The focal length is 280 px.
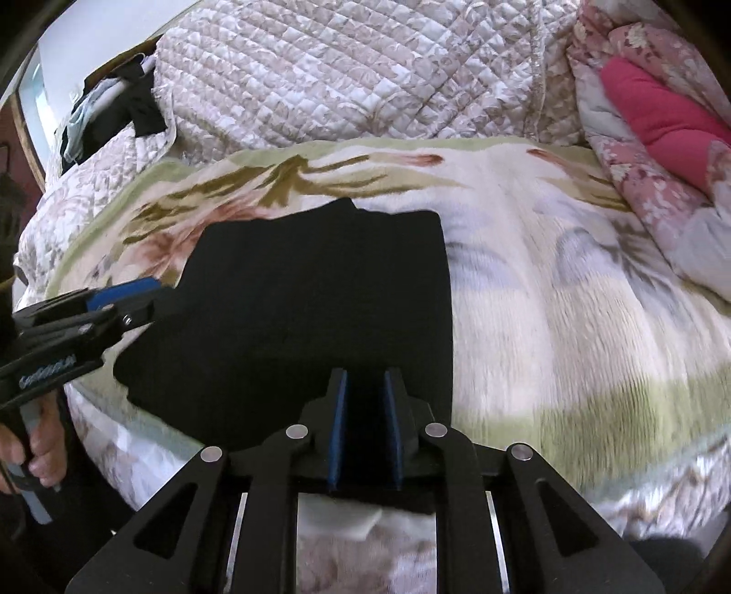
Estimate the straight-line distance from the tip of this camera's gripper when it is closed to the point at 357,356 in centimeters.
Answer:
1.3

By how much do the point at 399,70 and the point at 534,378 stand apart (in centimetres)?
41.5

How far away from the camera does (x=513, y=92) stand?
27.6cm

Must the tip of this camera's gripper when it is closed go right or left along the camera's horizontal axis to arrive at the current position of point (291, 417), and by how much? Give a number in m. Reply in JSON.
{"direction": "left", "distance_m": 0.035}

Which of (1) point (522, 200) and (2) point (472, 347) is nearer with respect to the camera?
(2) point (472, 347)

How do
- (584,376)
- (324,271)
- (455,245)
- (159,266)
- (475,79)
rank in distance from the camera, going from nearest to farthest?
(584,376)
(324,271)
(455,245)
(159,266)
(475,79)

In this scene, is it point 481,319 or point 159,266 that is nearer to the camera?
point 481,319

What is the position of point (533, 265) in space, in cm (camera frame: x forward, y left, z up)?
(16.4, -11.6, 2.6)

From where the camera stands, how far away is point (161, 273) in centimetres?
23.0

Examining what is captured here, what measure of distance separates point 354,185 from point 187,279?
180 millimetres

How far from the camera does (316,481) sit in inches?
2.41

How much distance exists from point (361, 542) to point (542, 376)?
0.12 metres

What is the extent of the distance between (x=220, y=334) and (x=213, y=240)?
8.9cm

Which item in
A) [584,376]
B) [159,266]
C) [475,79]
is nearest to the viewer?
[584,376]

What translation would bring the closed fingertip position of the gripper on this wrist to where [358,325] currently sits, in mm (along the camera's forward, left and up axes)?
(10, 4, 26)

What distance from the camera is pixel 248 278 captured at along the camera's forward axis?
0.17m

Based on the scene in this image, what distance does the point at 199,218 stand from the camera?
0.984 ft

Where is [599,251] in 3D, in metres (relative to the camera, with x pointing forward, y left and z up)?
(0.136, -0.159, 0.036)

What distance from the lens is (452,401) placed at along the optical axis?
0.384ft

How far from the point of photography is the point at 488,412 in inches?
4.35

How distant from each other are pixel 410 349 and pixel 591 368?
0.320 ft

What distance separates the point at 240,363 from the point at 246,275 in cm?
6.1

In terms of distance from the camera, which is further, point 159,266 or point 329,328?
point 159,266

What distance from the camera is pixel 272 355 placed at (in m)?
0.14

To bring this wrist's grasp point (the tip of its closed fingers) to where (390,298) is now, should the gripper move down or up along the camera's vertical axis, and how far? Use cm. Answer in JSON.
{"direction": "up", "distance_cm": 4.0}

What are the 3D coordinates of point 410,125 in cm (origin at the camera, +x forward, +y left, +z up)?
(36.0, -7.2, 27.3)

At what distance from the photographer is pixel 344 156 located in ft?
1.02
